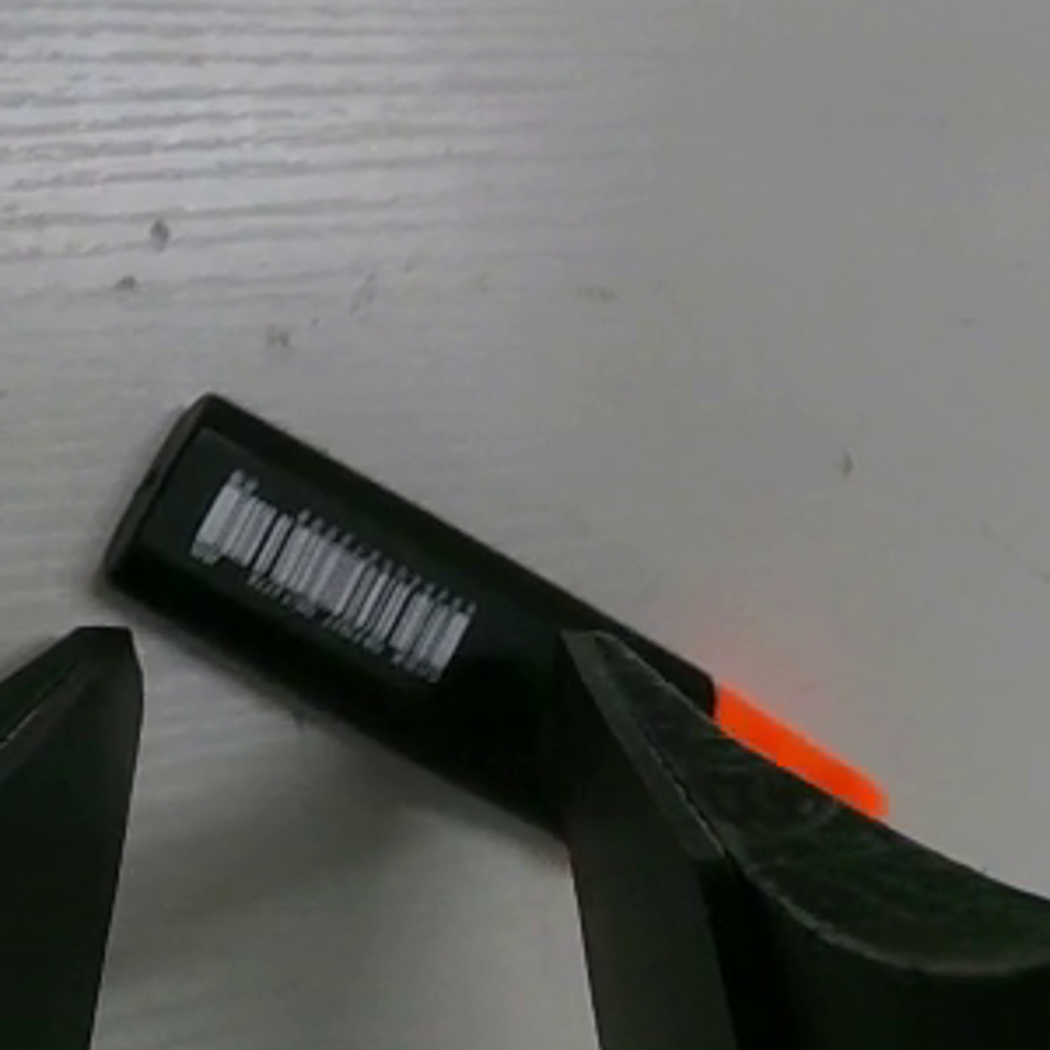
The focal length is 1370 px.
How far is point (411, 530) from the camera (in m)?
0.15
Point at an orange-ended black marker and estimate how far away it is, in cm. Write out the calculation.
Pixel: (404, 628)
Opposite edges: (445, 770), (548, 587)
Size in the image = √((548 - 445)² + (770 - 587)²) = 210 px
Actual size ≈ 2.4 cm
Depth = focal length × actual size / size in the image = 1370 × 2.4 / 210 = 15.7 cm
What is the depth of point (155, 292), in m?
0.15
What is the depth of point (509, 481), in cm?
17.2
